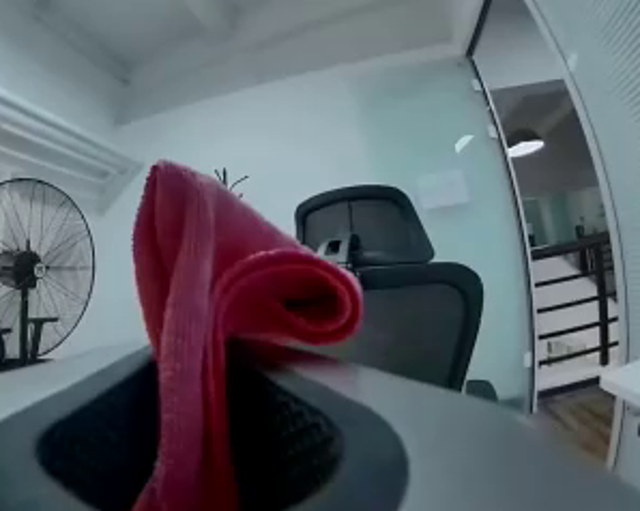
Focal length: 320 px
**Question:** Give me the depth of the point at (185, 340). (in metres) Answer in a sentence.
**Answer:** The point at (185, 340) appears at a camera distance of 0.08 meters.

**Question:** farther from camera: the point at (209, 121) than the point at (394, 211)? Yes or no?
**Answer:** Yes.

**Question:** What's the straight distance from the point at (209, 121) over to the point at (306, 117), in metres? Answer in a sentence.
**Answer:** Measured in 3D, the distance from the point at (209, 121) to the point at (306, 117) is 0.83 meters.

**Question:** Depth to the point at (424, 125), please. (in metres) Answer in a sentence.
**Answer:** The range from the camera to the point at (424, 125) is 2.13 meters.

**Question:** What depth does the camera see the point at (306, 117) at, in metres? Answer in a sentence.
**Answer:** Seen from the camera, the point at (306, 117) lies at a depth of 2.27 meters.

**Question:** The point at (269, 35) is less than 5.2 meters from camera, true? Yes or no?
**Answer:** Yes.

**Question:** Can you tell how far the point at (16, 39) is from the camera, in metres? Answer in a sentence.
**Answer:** Relative to the camera, the point at (16, 39) sits at a depth of 1.34 meters.

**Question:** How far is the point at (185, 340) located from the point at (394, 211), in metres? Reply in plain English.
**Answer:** Straight-line distance, the point at (185, 340) to the point at (394, 211): 0.71 meters.

